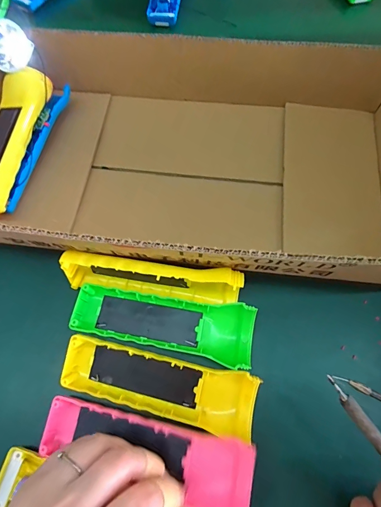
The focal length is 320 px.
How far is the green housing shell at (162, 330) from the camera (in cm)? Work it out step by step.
Endpoints: (70, 316), (253, 337)
True size ≈ 15.9 cm
Size in the image = √((253 − 70)² + (337 − 316)²) = 184 px
Distance = focal length × true size / size in the image = 320 × 15.9 / 184 = 27.7 cm
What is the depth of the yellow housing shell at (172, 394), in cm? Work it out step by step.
Endpoints: (62, 365), (254, 409)
True size ≈ 15.6 cm
Size in the image = √((254 − 62)² + (409 − 365)²) = 197 px
Distance = focal length × true size / size in the image = 320 × 15.6 / 197 = 25.3 cm
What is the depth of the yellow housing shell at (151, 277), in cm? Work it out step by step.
Endpoints: (59, 266), (243, 287)
True size ≈ 15.9 cm
Size in the image = √((243 − 59)² + (287 − 266)²) = 185 px
Distance = focal length × true size / size in the image = 320 × 15.9 / 185 = 27.5 cm
